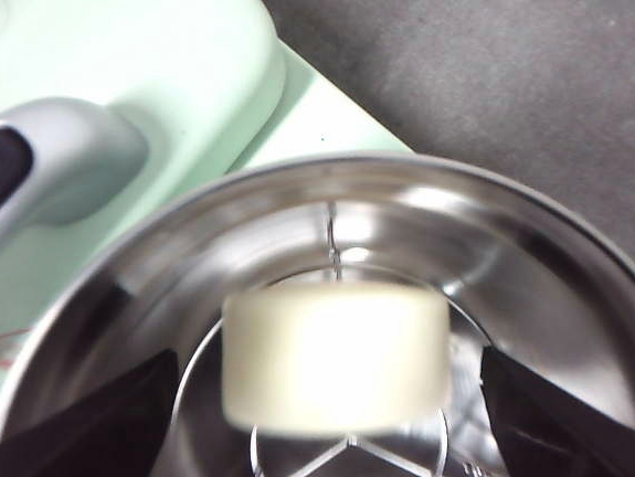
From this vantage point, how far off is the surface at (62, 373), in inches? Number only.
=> 4.2
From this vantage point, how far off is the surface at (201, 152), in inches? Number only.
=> 6.1
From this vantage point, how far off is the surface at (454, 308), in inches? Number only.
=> 5.7
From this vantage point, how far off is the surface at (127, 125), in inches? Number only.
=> 5.8
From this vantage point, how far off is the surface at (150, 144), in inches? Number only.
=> 6.1
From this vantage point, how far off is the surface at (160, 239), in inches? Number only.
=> 4.1
